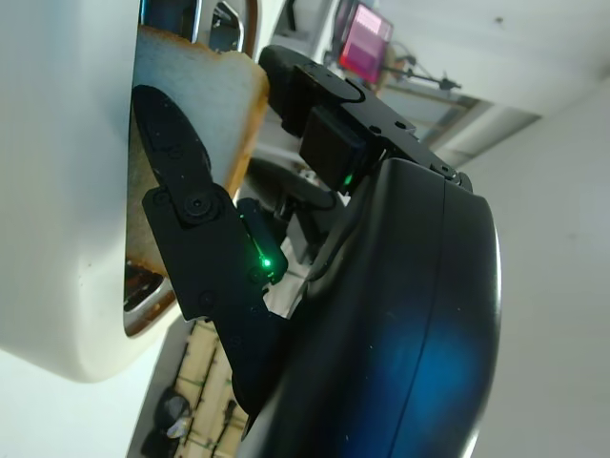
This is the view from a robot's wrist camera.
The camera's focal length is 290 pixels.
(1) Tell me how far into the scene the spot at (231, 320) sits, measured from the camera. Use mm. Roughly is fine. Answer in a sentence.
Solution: The camera is 68 mm from the spot at (231, 320).
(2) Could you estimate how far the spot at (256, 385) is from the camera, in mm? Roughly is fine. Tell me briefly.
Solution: Somewhere near 63 mm.
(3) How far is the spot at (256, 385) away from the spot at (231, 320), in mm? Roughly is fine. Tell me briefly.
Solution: Approximately 15 mm.
